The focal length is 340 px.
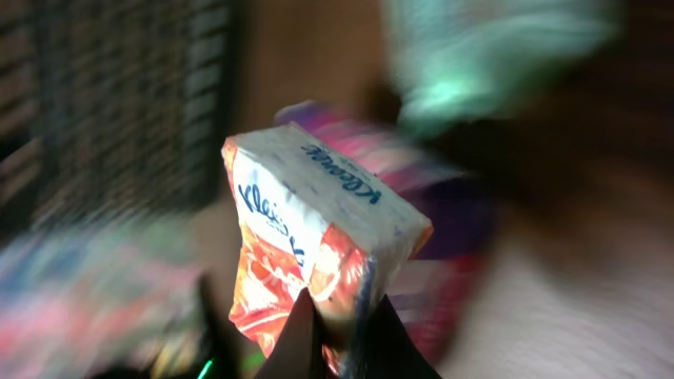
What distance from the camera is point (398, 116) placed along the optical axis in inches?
7.42

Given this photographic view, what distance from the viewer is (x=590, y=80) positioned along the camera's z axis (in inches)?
4.40

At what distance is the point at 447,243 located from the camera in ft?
0.435

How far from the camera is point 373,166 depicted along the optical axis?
13.9 centimetres

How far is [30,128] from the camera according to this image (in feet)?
1.203

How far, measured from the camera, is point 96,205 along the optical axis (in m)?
0.446

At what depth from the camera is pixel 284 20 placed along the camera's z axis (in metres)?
0.320

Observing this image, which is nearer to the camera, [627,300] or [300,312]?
[300,312]

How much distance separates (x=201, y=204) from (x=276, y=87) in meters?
0.269

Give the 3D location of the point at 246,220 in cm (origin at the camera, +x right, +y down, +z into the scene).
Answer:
(-2.6, 1.0, 10.0)

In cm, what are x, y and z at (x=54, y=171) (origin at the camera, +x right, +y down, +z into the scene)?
(-33.1, -2.0, 40.0)

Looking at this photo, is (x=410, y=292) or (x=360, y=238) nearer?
(x=360, y=238)

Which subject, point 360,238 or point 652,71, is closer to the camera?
point 360,238

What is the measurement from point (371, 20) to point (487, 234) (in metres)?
0.145

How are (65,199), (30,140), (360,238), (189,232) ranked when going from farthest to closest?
1. (189,232)
2. (65,199)
3. (30,140)
4. (360,238)

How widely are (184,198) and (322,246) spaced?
18.82 inches

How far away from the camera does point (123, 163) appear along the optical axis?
0.431 meters

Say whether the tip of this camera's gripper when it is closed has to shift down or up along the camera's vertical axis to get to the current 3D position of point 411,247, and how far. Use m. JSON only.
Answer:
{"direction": "up", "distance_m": 0.021}

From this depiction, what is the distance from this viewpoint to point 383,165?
138 mm

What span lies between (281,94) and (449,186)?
23.2cm

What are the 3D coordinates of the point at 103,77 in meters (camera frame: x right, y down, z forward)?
(-0.255, -0.123, 0.374)

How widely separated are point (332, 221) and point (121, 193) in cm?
47.2

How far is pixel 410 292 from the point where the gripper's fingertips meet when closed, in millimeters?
48

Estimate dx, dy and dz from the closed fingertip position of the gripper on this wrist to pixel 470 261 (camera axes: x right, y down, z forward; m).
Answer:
(0.058, -0.004, 0.049)

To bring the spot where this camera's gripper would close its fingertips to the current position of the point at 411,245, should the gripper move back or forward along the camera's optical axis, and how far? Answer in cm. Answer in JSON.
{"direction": "back", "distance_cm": 1.8}

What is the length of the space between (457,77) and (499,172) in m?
0.045

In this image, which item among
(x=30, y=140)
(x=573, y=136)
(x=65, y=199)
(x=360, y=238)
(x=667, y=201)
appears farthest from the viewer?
(x=65, y=199)
